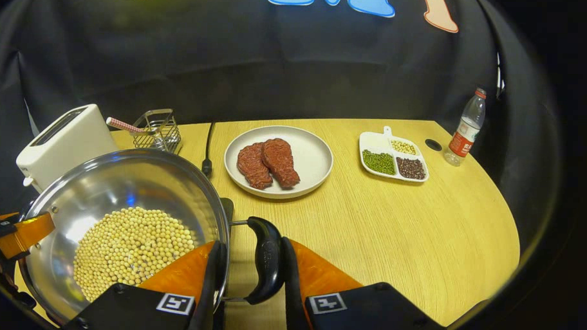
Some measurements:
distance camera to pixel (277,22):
382 millimeters
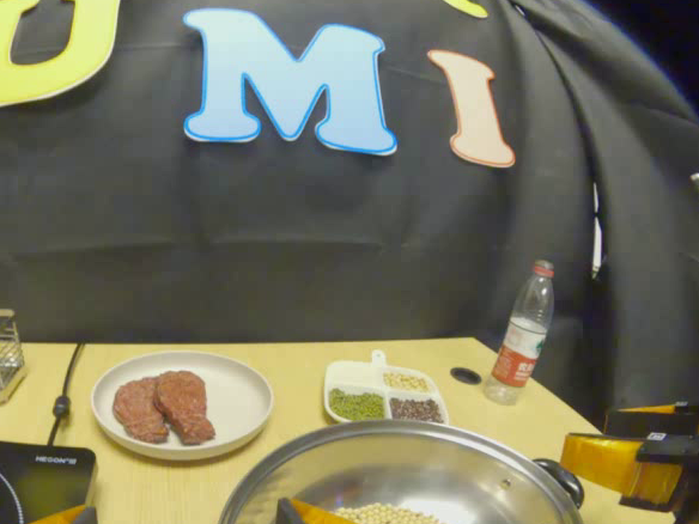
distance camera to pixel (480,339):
872 millimeters
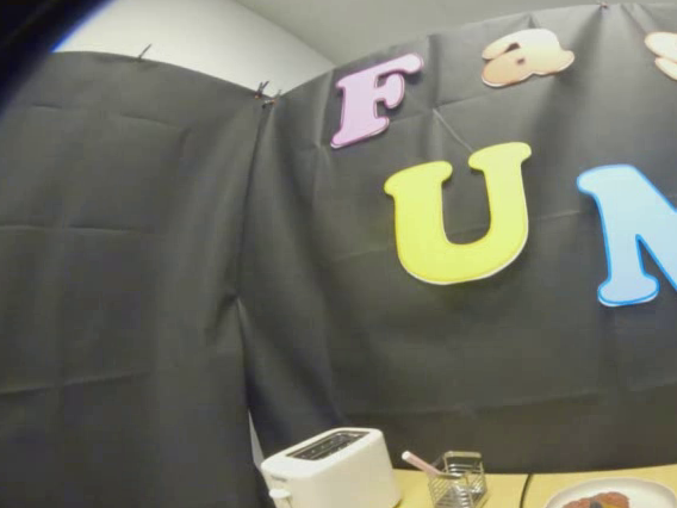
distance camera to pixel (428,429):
761 millimeters
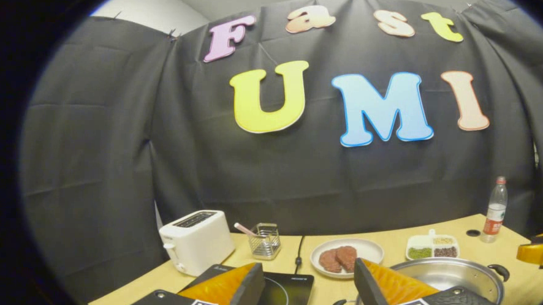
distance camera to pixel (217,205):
868 millimeters
